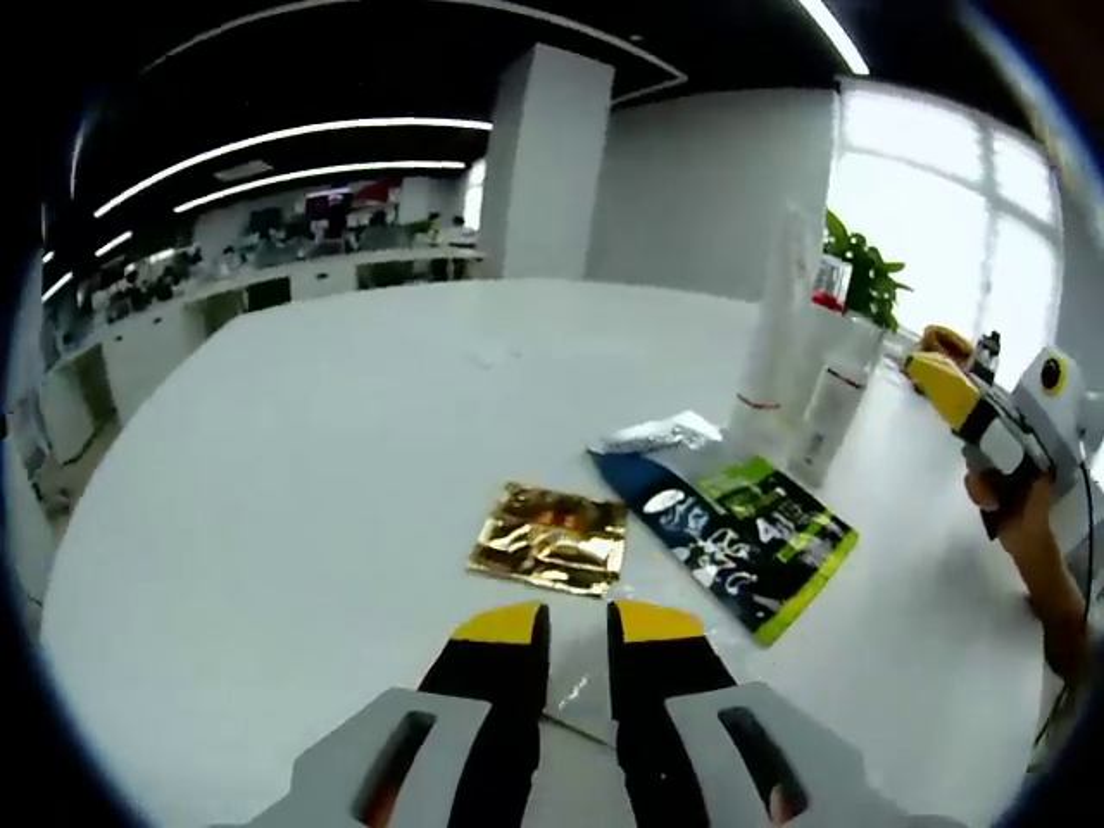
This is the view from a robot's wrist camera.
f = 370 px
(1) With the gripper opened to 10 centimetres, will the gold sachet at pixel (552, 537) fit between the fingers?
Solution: yep
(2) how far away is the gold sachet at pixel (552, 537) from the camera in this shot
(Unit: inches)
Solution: 6.3 inches
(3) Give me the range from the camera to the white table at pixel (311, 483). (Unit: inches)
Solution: 6.5 inches
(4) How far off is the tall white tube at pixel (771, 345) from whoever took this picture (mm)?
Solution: 224 millimetres
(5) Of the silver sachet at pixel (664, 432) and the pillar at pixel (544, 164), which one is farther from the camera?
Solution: the pillar
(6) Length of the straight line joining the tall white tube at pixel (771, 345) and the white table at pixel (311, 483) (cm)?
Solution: 30.6 centimetres
